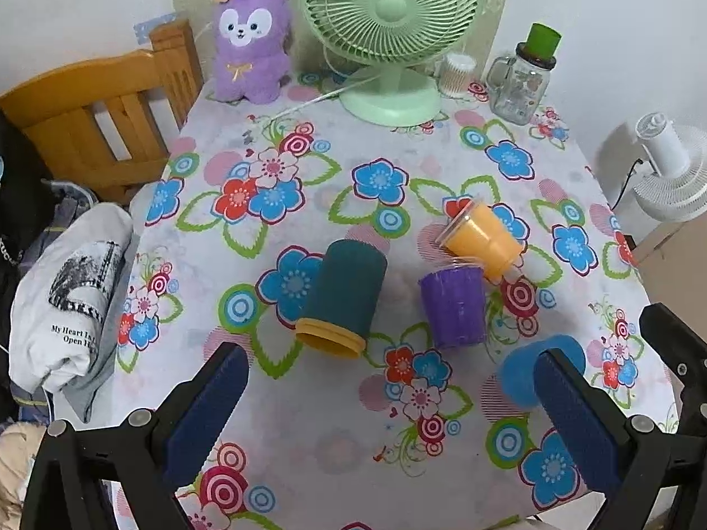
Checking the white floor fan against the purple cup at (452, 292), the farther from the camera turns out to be the white floor fan.
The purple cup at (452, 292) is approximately 2.3 inches in width.
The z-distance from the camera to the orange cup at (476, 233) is 14.1 inches.
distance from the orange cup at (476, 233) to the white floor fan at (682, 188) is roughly 26.6 inches
